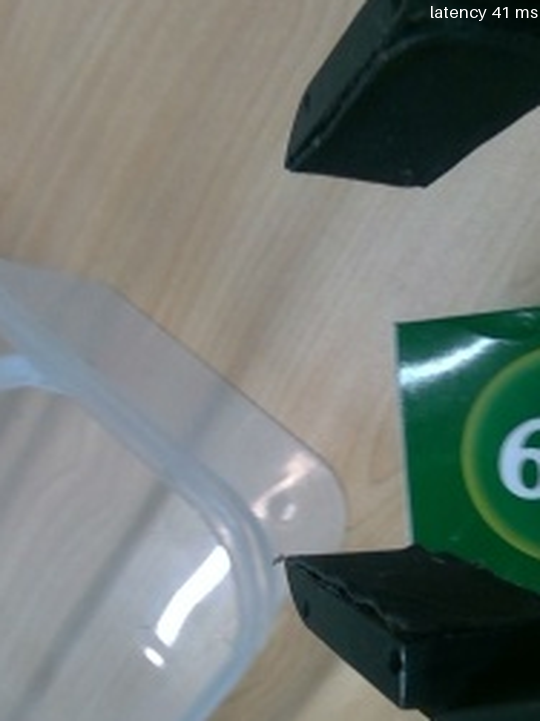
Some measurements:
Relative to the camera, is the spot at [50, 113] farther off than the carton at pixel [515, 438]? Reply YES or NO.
YES

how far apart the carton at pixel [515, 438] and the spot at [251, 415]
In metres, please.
About 0.129 metres.

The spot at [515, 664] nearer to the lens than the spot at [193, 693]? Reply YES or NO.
YES

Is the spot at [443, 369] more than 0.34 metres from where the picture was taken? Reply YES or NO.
NO

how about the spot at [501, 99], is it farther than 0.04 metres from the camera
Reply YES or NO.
YES

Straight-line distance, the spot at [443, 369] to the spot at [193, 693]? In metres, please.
0.203 metres

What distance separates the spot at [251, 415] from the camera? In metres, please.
0.258 metres or so.

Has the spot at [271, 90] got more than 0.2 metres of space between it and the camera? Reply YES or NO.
YES

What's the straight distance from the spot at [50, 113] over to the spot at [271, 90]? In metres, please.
I'd say 0.111 metres.

